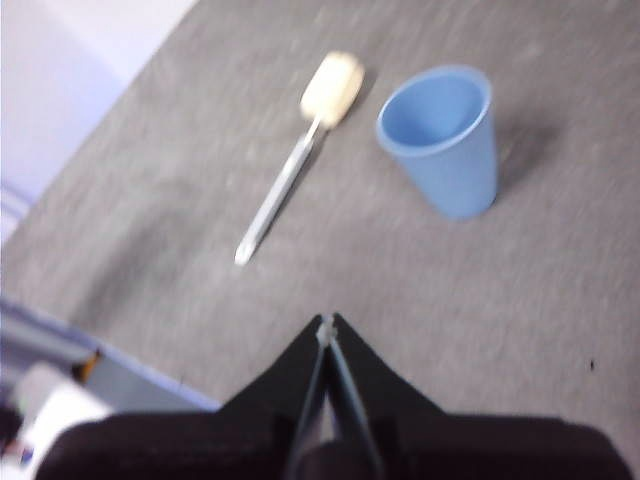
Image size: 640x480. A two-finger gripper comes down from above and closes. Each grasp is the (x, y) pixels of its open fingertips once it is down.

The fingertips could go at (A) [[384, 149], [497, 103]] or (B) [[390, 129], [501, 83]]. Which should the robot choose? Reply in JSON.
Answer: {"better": "A", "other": "slips"}

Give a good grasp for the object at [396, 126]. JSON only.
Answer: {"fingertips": [[386, 161], [500, 112]]}

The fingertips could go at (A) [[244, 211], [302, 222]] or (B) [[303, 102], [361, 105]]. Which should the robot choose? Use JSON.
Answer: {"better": "B", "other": "off_balance"}

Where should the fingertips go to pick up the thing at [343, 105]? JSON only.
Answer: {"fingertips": [[292, 136], [325, 147]]}

